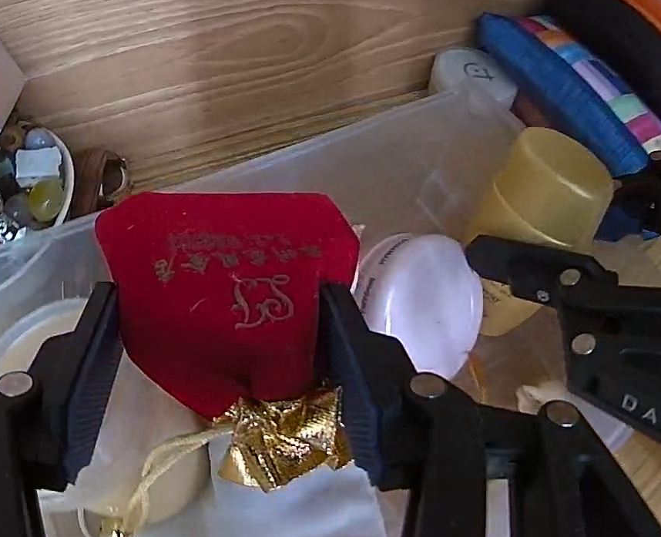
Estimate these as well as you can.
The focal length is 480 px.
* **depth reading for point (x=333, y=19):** 24.8 cm
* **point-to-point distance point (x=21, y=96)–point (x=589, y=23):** 36.2 cm
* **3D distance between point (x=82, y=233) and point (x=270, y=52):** 15.8 cm
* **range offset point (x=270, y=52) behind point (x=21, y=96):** 5.7 cm
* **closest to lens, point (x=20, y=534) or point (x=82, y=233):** Point (x=20, y=534)
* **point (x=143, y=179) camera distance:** 26.2 cm
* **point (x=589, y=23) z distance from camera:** 26.6 cm
